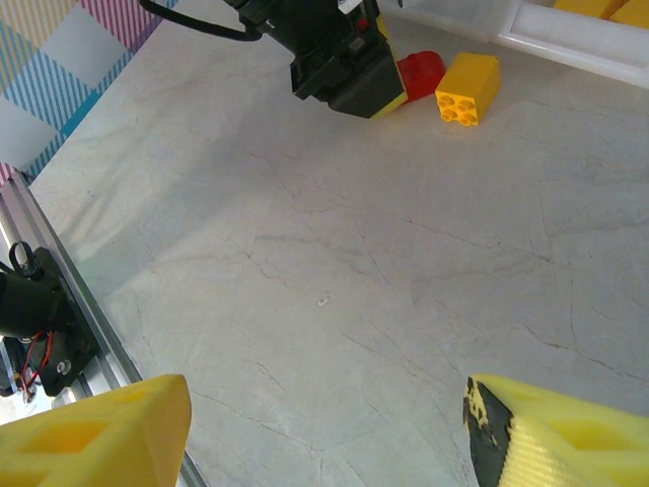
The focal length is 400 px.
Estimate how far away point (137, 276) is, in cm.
41.9
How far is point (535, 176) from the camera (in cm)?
27.7
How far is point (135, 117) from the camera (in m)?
0.534
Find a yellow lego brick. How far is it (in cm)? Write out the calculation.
Location: (467, 90)
Endpoints: (446, 74), (491, 101)
Size in the image = √((491 - 446)² + (101 - 74)²) = 52 px
True size ≈ 4.0 cm
Distance = focal length × true size / size in the image = 400 × 4.0 / 52 = 30.8 cm
